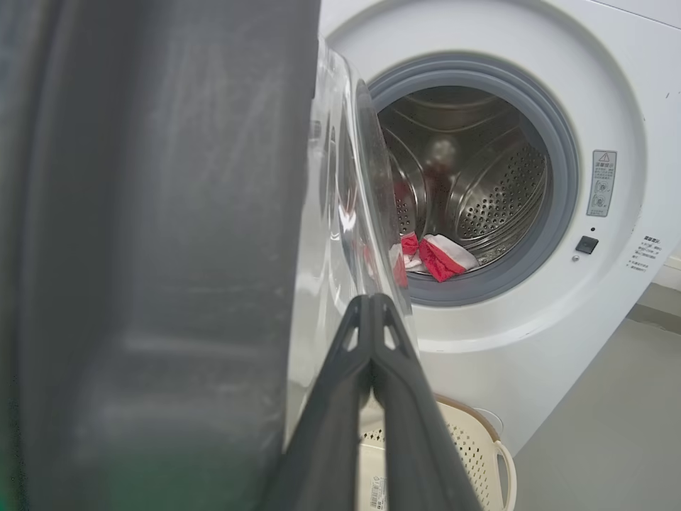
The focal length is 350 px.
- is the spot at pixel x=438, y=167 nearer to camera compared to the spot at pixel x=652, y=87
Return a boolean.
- False
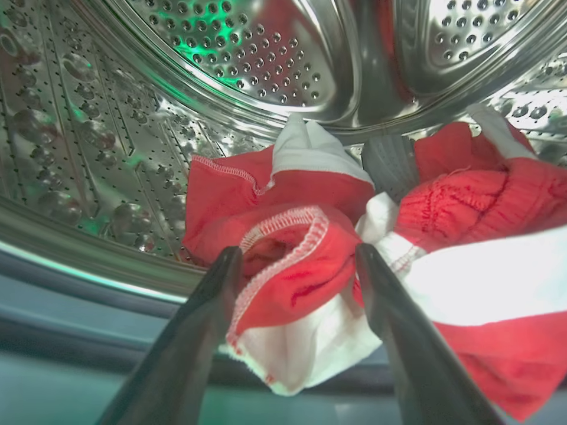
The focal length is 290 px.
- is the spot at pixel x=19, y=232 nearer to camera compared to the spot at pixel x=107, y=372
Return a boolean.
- False
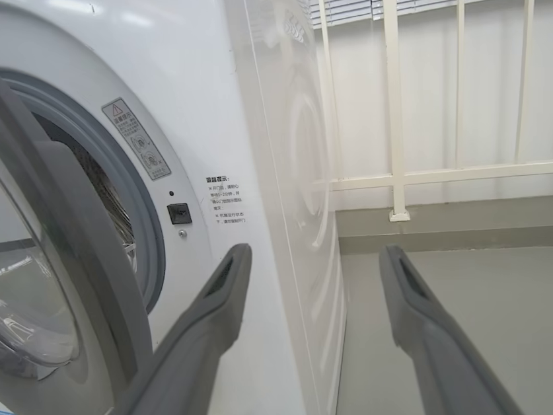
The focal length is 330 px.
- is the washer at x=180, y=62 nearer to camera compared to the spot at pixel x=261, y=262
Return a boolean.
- True
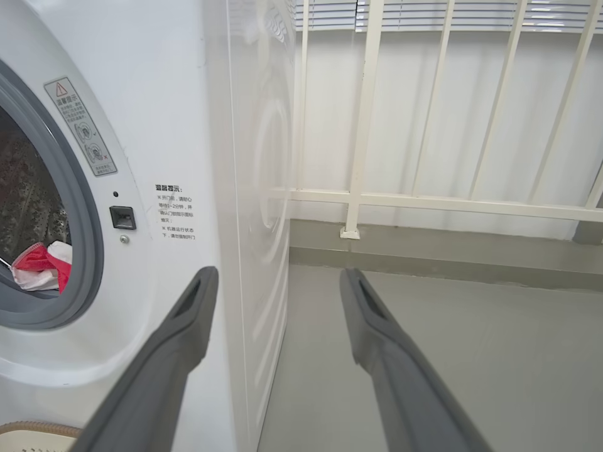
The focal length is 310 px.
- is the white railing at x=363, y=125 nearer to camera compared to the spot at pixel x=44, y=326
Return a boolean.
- False
